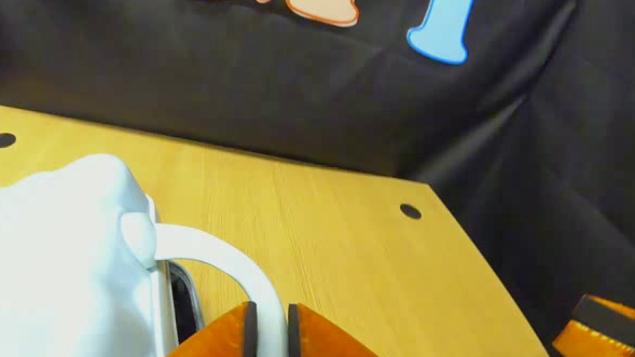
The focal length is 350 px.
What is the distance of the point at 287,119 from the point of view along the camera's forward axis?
0.701 meters

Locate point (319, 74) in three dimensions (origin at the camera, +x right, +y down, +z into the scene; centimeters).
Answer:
(0.8, -23.0, 65.1)

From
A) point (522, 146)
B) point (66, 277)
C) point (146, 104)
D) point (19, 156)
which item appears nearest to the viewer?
point (66, 277)

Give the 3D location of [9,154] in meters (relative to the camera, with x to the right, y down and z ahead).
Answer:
(-0.519, -0.041, 0.411)

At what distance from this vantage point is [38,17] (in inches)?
16.18

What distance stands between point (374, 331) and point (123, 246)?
1.262ft

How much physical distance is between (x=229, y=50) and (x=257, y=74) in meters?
0.078

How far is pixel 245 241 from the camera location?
0.491 meters

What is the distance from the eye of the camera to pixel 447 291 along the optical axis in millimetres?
548

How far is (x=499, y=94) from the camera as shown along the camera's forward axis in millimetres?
785

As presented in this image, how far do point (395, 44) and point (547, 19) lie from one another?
0.513 m

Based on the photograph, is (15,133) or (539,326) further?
(539,326)

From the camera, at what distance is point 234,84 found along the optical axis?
24.47 inches

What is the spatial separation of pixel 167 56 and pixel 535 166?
36.87 inches

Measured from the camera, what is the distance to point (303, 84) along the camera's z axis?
65.7 centimetres

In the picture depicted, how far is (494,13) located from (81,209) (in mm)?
885

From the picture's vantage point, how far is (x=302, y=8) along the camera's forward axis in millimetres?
557

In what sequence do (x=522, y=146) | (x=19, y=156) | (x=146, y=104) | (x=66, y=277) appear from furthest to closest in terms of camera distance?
1. (x=522, y=146)
2. (x=146, y=104)
3. (x=19, y=156)
4. (x=66, y=277)

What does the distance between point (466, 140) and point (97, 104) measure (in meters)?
0.866

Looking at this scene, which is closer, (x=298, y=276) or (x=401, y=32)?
(x=298, y=276)

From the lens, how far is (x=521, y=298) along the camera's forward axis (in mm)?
862

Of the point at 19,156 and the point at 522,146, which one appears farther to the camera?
the point at 522,146

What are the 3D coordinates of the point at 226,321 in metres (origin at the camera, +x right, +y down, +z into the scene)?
(-0.033, 0.062, 0.117)
